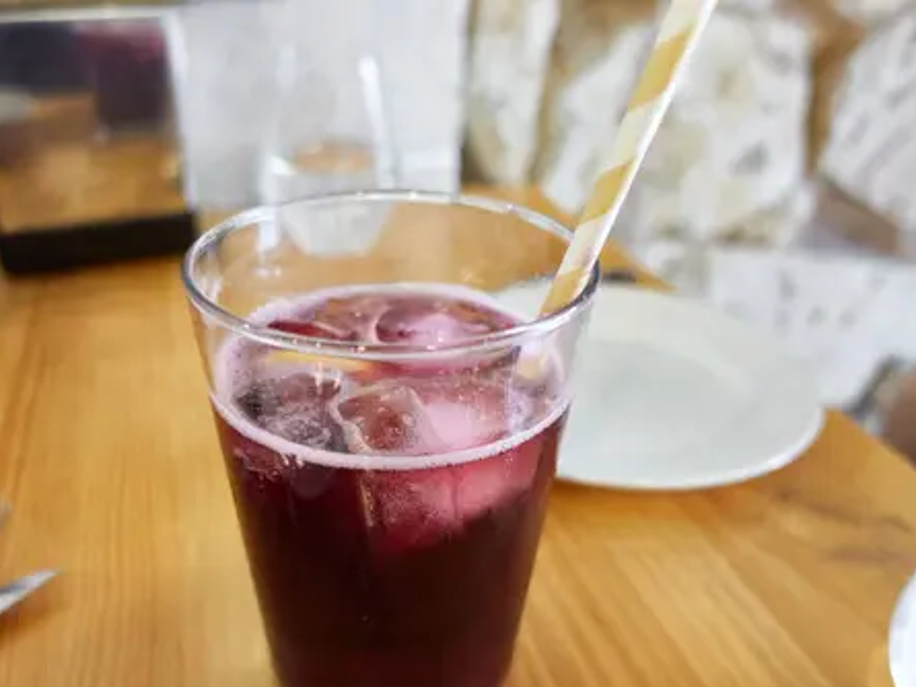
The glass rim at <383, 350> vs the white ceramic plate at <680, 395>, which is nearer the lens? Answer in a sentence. Between the glass rim at <383, 350> and the white ceramic plate at <680, 395>, the lens is nearest to the glass rim.
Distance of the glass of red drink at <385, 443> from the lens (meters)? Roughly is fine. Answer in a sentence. The glass of red drink at <385, 443> is at a depth of 0.30 m.
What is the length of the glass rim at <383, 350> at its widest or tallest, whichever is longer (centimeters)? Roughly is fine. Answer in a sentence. The length of the glass rim at <383, 350> is about 9 cm.
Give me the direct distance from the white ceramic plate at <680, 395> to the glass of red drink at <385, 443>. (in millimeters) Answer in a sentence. Measured point to point, the white ceramic plate at <680, 395> and the glass of red drink at <385, 443> are 198 mm apart.
